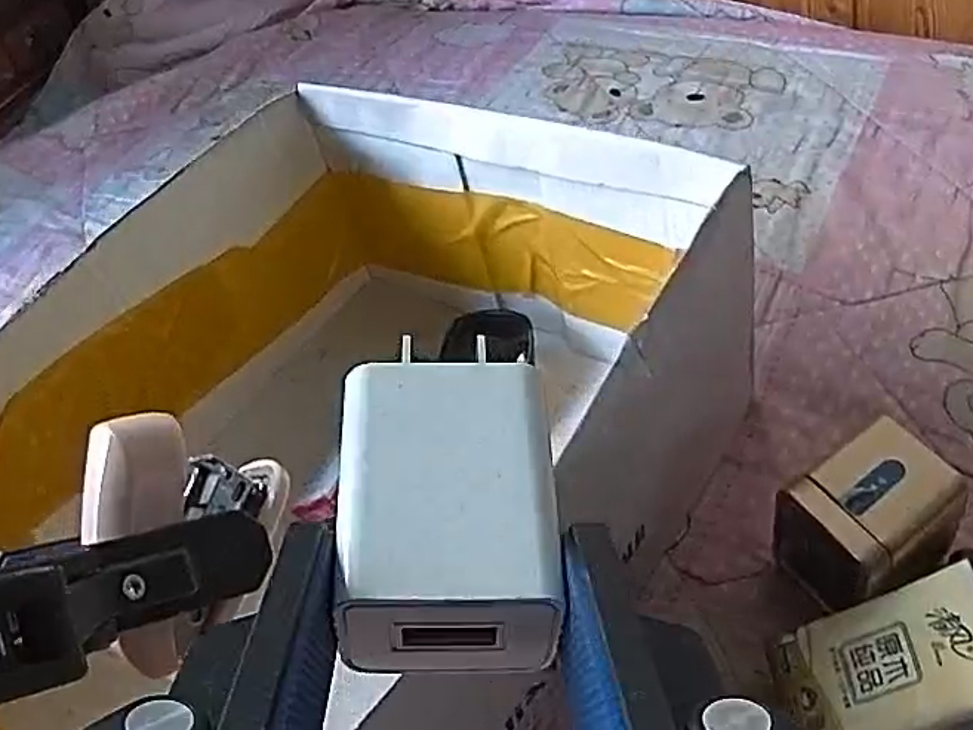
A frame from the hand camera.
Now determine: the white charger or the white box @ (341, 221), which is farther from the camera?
The white box.
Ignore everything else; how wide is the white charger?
2.9 centimeters.
